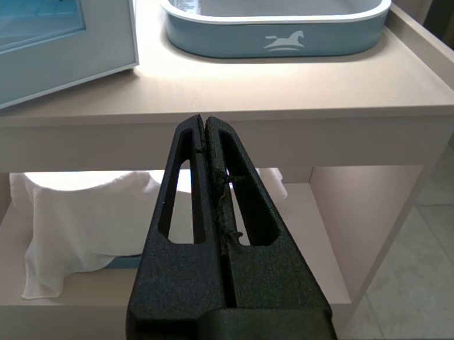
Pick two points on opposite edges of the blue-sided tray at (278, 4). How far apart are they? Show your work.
Actual span: about 32.5 cm
Endpoints: (164, 8), (390, 2)
Span in the image = sqrt((390 - 164)^2 + (8 - 2)^2) = 226 px
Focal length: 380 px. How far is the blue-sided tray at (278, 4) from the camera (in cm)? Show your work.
Distance from the camera = focal length * actual span / span in the image = 380 * 32.5 / 226 = 54.6 cm
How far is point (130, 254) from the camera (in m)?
0.801
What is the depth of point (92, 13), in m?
0.464
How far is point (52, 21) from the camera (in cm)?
54.5
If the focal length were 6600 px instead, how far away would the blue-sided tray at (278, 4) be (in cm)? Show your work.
Distance from the camera = focal length * actual span / span in the image = 6600 * 32.5 / 226 = 949.1 cm
